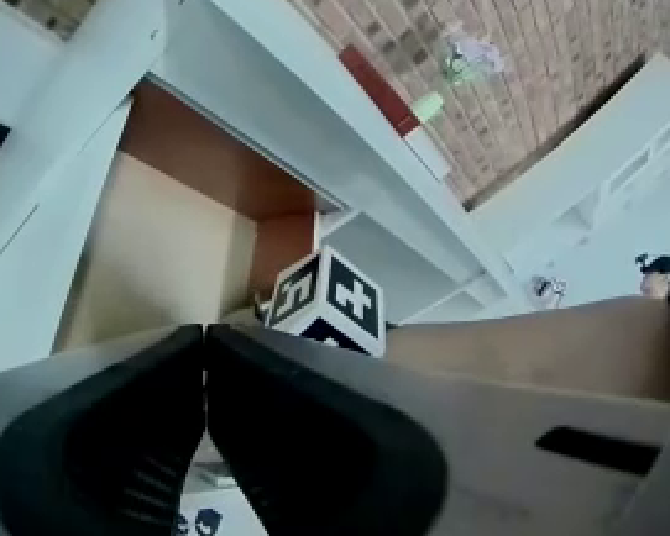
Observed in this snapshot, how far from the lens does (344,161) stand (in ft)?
1.260

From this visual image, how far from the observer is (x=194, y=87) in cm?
25.0

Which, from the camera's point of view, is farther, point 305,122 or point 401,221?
point 401,221

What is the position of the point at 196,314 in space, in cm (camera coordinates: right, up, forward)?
(-16.0, -6.2, 43.8)

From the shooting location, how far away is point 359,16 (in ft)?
2.773

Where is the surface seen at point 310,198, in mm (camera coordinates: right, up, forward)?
(-28, 84, 463)

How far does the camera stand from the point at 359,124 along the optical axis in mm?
281

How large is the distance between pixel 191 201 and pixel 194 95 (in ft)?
0.674

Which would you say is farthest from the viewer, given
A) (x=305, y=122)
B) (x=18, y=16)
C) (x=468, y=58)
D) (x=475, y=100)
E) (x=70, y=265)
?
(x=475, y=100)

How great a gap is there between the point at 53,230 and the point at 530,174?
6.549ft

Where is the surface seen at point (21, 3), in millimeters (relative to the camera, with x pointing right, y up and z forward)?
(-633, 528, 449)

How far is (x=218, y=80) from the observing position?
248 millimetres

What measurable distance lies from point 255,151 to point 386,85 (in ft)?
1.199

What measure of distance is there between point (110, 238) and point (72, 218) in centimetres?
12.7

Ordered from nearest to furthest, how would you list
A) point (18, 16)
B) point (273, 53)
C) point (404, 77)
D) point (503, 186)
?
point (273, 53) < point (18, 16) < point (404, 77) < point (503, 186)

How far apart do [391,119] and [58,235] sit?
50.8 centimetres

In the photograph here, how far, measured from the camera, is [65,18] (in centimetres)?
52.7

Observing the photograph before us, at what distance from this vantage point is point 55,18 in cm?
51.5

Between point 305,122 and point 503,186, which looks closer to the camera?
point 305,122

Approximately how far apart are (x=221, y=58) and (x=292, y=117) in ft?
0.296

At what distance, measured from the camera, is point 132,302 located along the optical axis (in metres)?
0.358

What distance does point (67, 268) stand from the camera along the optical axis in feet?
0.700

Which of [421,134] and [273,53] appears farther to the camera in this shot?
[421,134]
